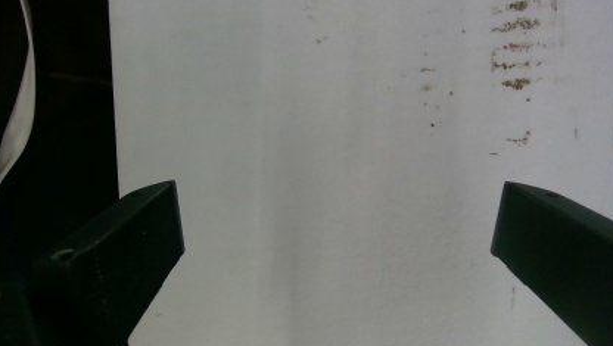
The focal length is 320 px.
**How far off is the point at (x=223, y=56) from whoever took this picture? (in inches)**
Around 7.3 inches.

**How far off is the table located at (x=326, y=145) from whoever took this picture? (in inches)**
Around 7.4 inches.

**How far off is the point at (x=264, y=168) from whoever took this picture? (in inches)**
Around 7.4 inches.

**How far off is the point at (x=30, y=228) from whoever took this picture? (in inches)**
Around 7.8 inches.

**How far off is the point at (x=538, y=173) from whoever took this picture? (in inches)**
Around 7.5 inches.

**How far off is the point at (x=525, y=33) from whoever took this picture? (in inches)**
Around 7.4 inches.

